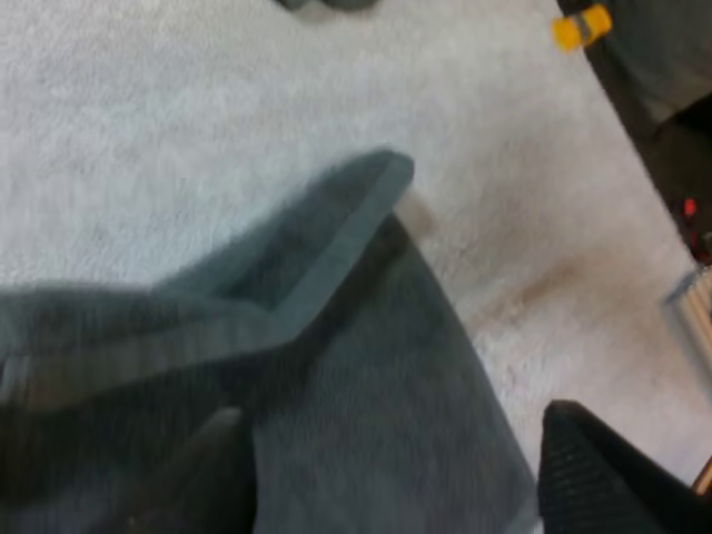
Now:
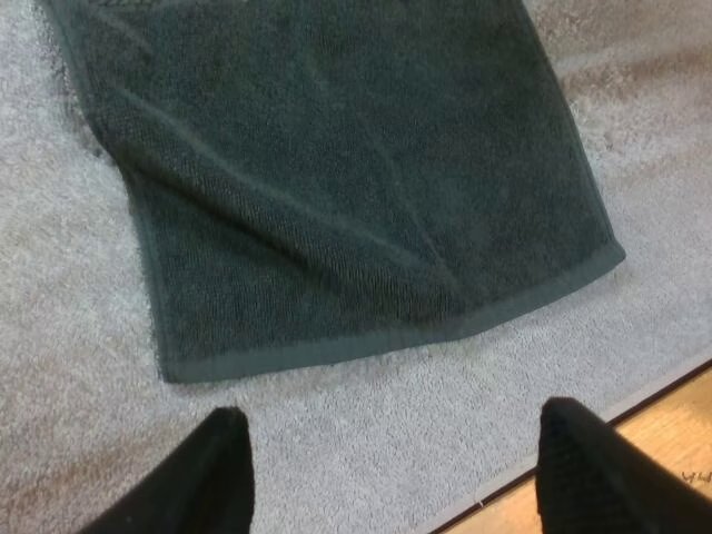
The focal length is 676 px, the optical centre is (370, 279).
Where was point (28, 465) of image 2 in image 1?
out of view
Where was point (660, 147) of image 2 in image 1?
[555, 367]
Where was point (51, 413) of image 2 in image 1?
out of view
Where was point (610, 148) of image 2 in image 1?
[514, 382]
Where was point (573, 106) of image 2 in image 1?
[477, 345]
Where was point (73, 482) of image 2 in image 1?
out of view
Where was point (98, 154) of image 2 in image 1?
out of view
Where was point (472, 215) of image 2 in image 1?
[403, 502]
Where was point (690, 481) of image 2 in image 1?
out of view
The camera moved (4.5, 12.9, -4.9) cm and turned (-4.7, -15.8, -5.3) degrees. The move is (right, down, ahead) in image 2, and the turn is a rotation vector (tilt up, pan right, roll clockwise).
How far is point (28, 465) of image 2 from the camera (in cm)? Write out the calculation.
In image 1: out of view, so can't triangulate
Estimated depth ≈ 28.8 cm
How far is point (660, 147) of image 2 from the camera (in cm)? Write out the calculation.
In image 1: (555, 367)
Lens distortion: small
With the camera's turn undone = (555, 367) rotated by (4.7, 15.8, 5.3) degrees = (767, 346)
Disparity in y = 346 - 147 = 199 px
Pixels from centre = 346 - 279 = 67 px
Depth = (focal length * move down - pixels from centre * move ahead) / disparity = (676 * 12.9 - 67 * (-4.9)) / 199 = (8720.4 - (-328.3)) / 199 = 9048.7 / 199 = 45.5 cm
